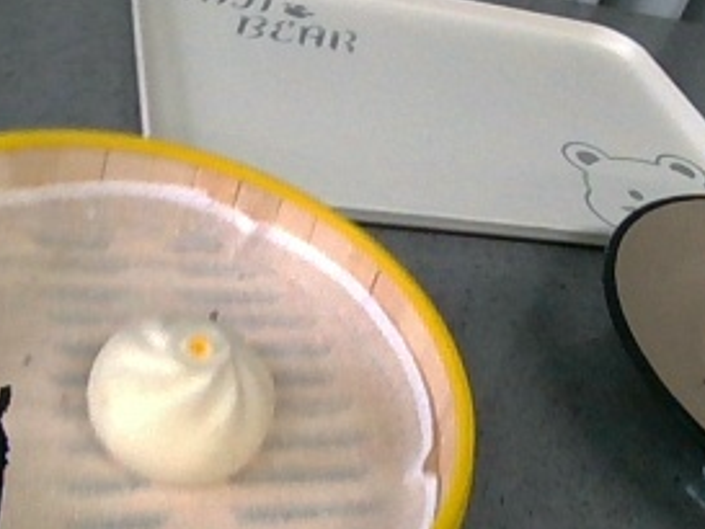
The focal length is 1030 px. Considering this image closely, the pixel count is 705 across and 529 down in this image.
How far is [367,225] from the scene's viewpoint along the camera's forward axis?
0.500 meters

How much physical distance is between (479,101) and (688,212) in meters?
0.184

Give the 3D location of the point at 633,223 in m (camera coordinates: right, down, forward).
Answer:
(0.128, -0.019, 0.472)

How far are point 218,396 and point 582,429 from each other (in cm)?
19.0

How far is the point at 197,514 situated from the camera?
0.307 meters

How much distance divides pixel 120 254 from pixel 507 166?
274mm

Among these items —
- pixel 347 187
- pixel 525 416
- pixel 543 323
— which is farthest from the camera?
pixel 347 187

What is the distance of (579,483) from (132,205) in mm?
204

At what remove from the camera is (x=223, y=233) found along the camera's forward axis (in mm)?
395

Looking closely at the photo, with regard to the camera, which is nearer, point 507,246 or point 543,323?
point 543,323

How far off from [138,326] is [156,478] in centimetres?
4.7

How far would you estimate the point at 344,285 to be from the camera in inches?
15.01

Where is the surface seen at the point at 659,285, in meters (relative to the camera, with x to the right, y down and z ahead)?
(0.137, 0.009, 0.465)

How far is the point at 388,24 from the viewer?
0.700 m

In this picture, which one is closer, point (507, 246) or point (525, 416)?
point (525, 416)

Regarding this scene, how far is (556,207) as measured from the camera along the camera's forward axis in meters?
0.568

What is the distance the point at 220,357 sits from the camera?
310 mm

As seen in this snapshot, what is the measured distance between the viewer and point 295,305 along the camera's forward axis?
1.268ft

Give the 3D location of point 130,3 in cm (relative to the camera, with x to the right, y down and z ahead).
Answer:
(-13.5, -15.9, 61.8)

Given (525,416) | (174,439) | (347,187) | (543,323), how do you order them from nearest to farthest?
(174,439)
(525,416)
(543,323)
(347,187)

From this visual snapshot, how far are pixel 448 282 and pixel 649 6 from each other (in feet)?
1.601

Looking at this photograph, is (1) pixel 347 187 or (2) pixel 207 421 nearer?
(2) pixel 207 421

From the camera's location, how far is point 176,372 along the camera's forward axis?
0.303 metres
